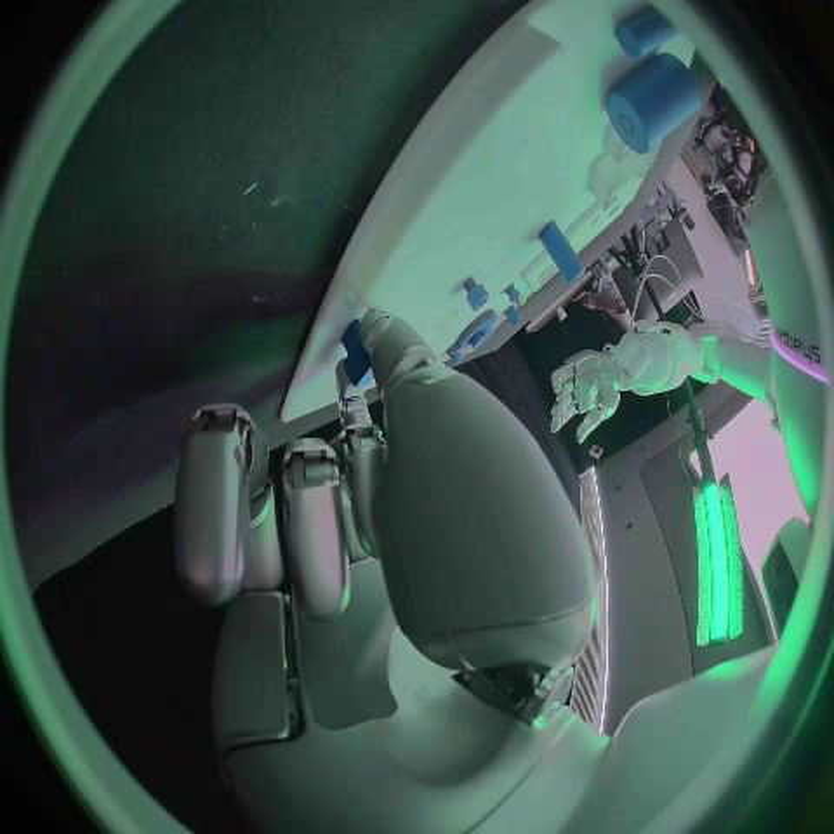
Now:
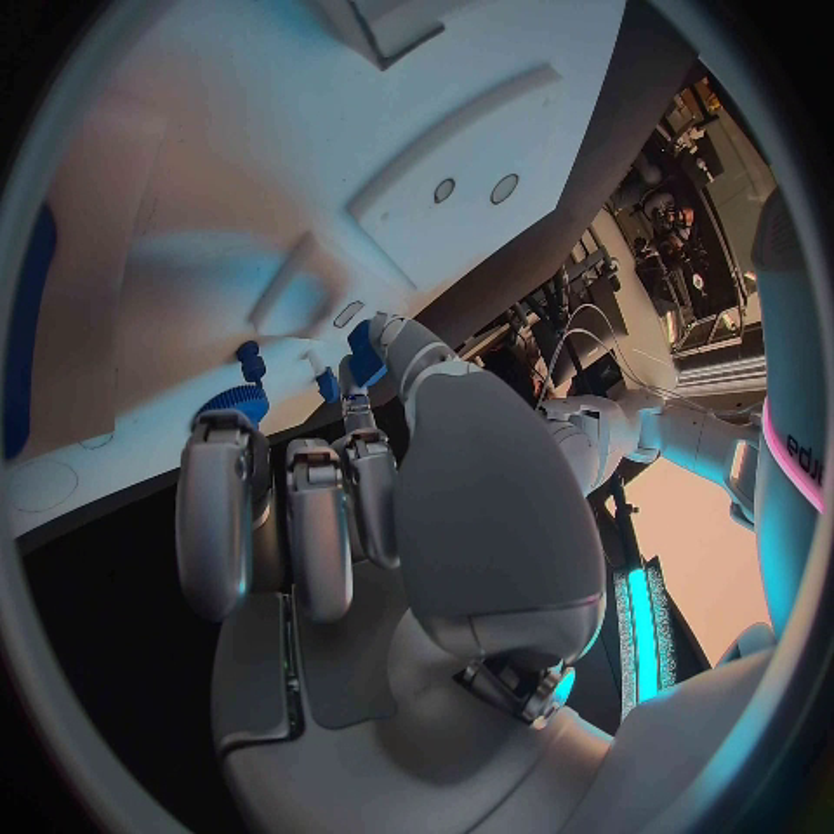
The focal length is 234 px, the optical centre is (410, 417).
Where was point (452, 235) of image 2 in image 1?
[589, 233]
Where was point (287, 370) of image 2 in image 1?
[504, 302]
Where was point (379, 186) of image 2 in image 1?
[578, 224]
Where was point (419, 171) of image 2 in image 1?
[591, 218]
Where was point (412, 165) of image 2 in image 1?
[589, 217]
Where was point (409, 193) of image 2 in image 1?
[585, 225]
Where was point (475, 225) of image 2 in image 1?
[598, 226]
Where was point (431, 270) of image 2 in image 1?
[576, 248]
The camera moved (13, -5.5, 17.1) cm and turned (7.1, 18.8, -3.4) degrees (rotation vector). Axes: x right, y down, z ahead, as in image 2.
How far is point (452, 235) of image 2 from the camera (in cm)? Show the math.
Same point in image 1: (589, 233)
Lens distortion: too large to triangulate
Depth ≈ 13.2 cm
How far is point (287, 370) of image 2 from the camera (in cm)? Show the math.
Same point in image 1: (504, 302)
Lens distortion: too large to triangulate
Depth ≈ 17.0 cm
